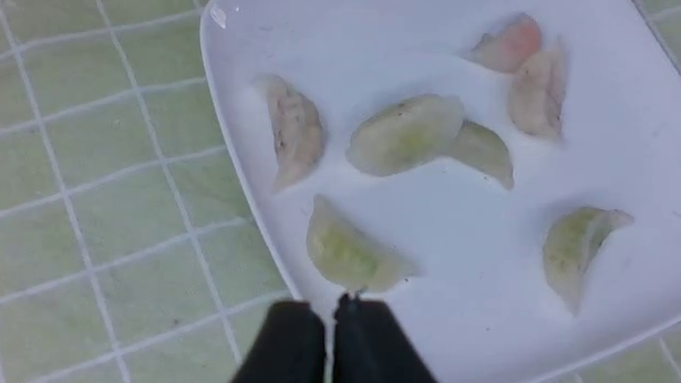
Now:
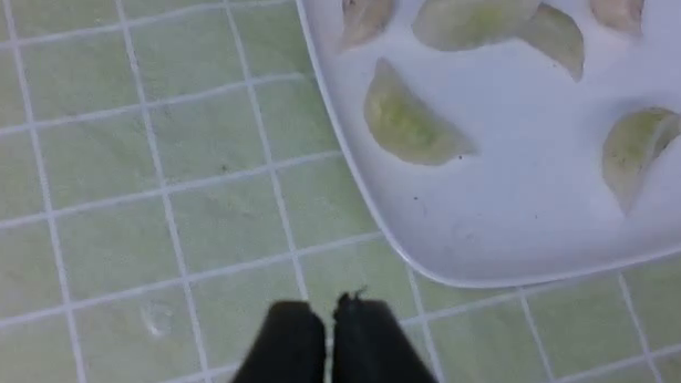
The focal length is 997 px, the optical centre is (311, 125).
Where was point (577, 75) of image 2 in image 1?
[508, 185]
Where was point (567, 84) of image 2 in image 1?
[500, 195]
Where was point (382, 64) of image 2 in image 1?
[319, 200]
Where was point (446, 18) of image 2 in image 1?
[377, 144]
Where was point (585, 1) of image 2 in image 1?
[505, 114]
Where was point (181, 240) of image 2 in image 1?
out of view
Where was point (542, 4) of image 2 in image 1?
[465, 121]
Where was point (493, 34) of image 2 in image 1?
[422, 156]
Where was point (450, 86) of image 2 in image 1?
[387, 212]
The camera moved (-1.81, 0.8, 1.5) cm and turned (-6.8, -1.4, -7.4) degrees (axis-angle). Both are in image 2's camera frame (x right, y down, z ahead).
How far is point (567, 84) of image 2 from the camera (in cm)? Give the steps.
Same point in image 1: (500, 195)
Lens distortion: small
Corrected for the turn = (500, 195) rotated by (6.8, 1.4, 7.4) degrees = (522, 102)
Parallax in x = 522 - 567 = -45 px
Pixels from centre = 522 - 311 = 211 px
Depth = (focal length · move right - pixels from centre · move ahead) / parallax = (997 · (-1.81) - 211 · 1.5) / (-45) = (-1804.57 - 316.5) / (-45) = -2121.07 / (-45) = 47.1 cm
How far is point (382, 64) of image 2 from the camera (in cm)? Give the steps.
Same point in image 1: (319, 200)
Lens distortion: small
Corrected for the turn = (319, 200) rotated by (6.8, 1.4, 7.4) degrees = (341, 84)
Parallax in x = 341 - 382 = -41 px
Pixels from centre = 341 - 311 = 30 px
Depth = (focal length · move right - pixels from centre · move ahead) / parallax = (997 · (-1.81) - 30 · 1.5) / (-41) = (-1804.57 - 45) / (-41) = -1849.57 / (-41) = 45.1 cm
